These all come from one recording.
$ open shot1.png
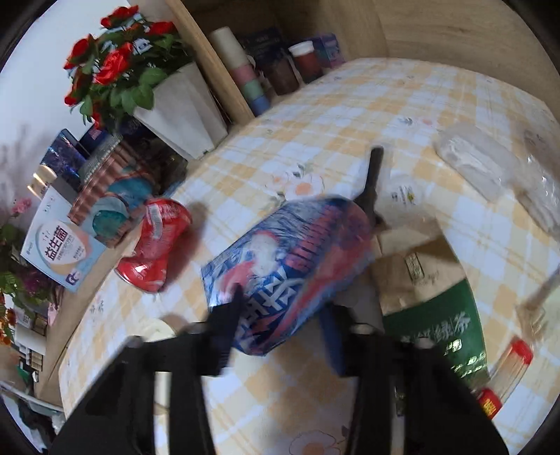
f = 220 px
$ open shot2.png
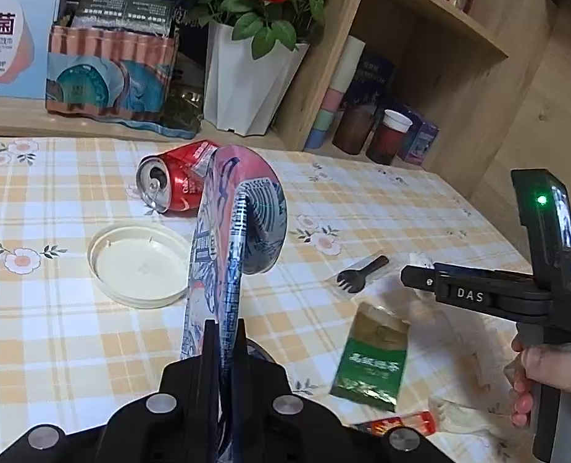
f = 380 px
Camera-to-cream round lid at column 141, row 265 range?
30.0 cm
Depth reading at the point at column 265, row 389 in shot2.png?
8.3 cm
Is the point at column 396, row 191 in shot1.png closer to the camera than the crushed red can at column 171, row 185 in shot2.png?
yes
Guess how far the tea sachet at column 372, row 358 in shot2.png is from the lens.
30.1 cm
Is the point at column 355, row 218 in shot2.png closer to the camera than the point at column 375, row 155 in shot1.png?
no
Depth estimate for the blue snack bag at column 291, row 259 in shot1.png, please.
9.4 cm
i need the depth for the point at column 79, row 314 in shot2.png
24.0 cm
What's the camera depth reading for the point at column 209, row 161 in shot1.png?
33.1 cm
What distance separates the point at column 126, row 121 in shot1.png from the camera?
39.5 cm
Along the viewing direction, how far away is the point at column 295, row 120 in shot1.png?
29.6 cm
